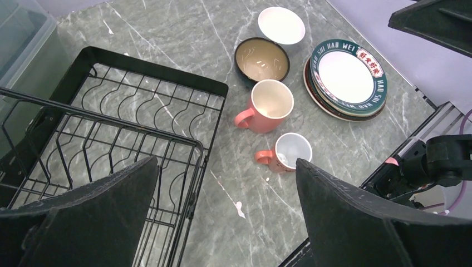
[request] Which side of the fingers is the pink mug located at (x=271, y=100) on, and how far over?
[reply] right by 75 millimeters
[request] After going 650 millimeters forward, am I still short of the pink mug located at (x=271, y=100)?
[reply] no
